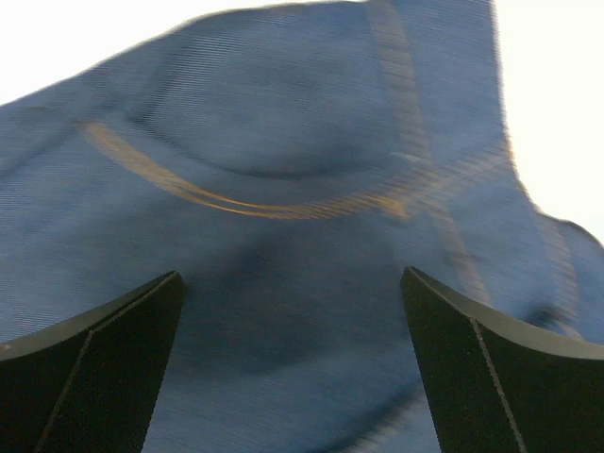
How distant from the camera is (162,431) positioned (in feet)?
0.55

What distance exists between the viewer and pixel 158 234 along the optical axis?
15.8 cm

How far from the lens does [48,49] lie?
0.523ft

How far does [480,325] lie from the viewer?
0.09m

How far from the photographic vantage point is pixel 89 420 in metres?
0.08

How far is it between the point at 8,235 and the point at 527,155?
0.760ft

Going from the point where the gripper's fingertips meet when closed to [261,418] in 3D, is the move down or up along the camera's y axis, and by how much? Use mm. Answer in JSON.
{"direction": "down", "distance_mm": 66}

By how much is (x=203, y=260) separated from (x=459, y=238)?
11.0cm

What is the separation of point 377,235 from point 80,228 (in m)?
0.13

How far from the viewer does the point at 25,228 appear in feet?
0.52

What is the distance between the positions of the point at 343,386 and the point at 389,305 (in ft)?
0.14

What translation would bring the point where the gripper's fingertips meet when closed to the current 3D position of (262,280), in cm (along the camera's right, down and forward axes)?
(-1.3, 0.3, 1.2)

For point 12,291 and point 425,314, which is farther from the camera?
point 12,291

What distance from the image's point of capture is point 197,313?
0.537ft

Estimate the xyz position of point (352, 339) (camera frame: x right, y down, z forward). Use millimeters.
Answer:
(22, 49, 165)

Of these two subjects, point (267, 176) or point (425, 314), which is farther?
point (267, 176)

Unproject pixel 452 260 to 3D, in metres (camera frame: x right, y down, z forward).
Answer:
(0.064, 0.013, 0.160)

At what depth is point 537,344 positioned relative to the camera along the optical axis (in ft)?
0.23

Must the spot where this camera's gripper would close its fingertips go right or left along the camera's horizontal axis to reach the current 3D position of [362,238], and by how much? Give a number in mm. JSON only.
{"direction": "right", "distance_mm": 31}

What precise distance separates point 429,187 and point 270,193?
0.07 m

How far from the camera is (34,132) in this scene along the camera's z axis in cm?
15.5

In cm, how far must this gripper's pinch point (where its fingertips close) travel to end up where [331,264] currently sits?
2.1

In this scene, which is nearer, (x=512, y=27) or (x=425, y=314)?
(x=425, y=314)

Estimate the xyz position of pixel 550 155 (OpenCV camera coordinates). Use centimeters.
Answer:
(11.1, -3.4, 16.5)

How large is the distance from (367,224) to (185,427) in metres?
0.12
